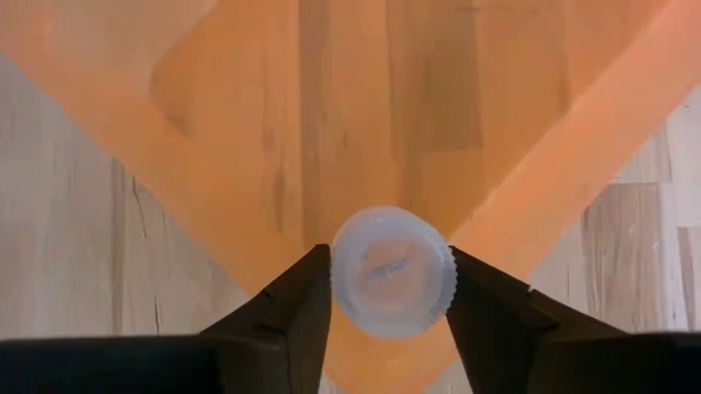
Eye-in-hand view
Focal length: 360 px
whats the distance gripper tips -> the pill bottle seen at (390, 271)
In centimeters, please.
1.6 cm
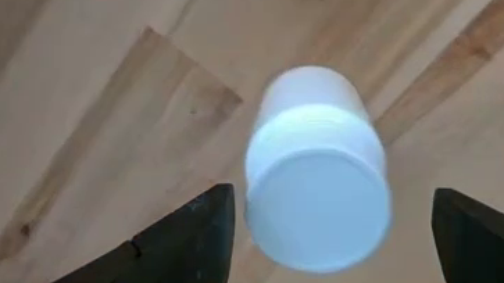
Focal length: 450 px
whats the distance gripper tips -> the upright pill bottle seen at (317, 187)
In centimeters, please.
1.6 cm
